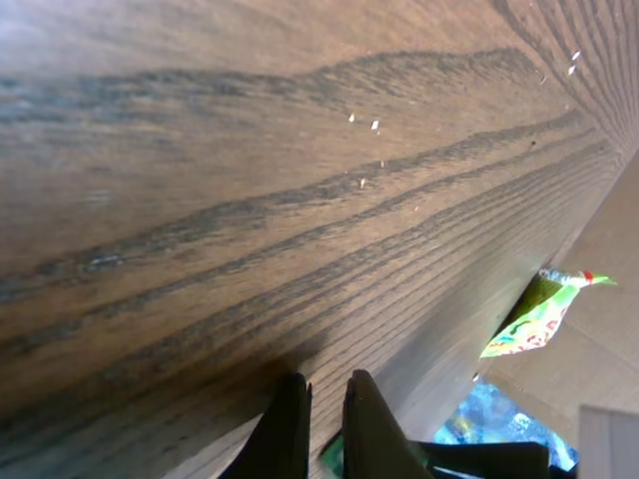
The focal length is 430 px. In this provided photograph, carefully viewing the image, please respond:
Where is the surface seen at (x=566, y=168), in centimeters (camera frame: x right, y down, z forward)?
(13.5, -3.9, 23.6)

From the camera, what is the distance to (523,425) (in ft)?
3.09

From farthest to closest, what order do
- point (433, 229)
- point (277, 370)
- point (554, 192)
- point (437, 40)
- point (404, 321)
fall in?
point (554, 192)
point (404, 321)
point (433, 229)
point (277, 370)
point (437, 40)

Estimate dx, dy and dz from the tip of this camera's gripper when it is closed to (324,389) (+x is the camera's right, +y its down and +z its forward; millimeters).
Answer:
(3, 7, 22)

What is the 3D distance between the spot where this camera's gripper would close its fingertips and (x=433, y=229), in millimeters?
52

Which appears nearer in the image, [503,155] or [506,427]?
[503,155]

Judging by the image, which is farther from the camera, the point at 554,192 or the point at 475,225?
the point at 554,192

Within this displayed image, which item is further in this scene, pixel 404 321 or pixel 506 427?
pixel 506 427

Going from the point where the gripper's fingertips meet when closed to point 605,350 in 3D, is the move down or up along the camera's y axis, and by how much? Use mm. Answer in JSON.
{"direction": "down", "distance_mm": 180}

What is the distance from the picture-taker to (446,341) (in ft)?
0.81

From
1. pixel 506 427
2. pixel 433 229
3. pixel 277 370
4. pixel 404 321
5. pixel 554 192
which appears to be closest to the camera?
pixel 277 370

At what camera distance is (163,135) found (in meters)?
0.04

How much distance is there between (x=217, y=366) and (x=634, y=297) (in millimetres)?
947

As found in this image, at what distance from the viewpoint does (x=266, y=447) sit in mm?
62

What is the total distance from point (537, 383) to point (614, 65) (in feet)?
2.89

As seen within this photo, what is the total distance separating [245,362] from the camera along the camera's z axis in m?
0.07

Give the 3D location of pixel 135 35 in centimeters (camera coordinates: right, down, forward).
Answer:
(-1.4, -1.6, 3.3)

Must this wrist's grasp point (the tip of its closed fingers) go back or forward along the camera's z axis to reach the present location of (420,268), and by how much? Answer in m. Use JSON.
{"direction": "forward", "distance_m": 0.029}

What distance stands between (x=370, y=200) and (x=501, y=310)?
37.1cm

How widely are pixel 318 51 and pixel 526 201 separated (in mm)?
177

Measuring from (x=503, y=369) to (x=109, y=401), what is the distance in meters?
1.02

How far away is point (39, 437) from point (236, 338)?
28 millimetres

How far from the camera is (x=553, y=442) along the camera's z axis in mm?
901

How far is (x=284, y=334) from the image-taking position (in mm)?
80

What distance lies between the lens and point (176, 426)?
69mm

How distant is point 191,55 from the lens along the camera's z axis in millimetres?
37

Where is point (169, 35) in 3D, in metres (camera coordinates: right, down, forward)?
(-0.012, -0.017, 0.035)
